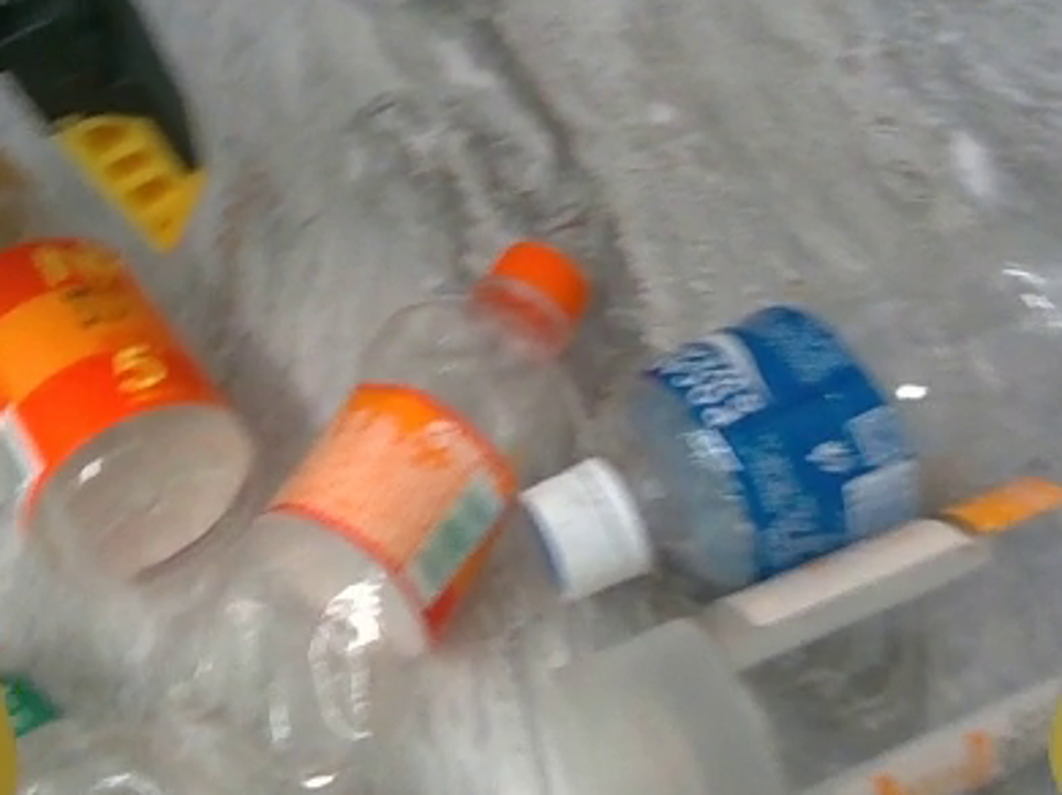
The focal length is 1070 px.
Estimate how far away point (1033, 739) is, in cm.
22.5
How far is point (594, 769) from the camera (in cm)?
22.7
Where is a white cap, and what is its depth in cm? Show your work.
Location: (586, 518)
Edges: (567, 470), (612, 584)
Size in the image = √((612 − 567)² + (584 − 470)²) = 123 px
Actual size ≈ 2.9 cm
Depth = focal length × actual size ÷ size in the image = 1070 × 2.9 ÷ 123 = 25.2 cm
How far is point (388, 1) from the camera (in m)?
0.446
